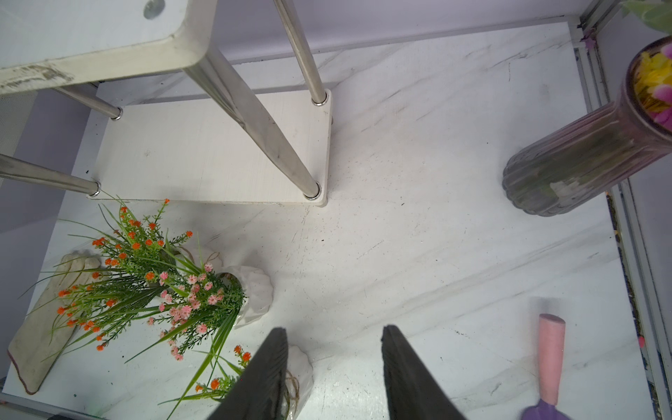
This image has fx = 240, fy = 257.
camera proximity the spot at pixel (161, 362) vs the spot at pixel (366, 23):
The spot at pixel (161, 362).
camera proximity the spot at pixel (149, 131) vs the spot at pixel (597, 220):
The spot at pixel (597, 220).
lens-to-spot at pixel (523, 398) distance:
320 millimetres.
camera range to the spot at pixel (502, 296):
352 millimetres.
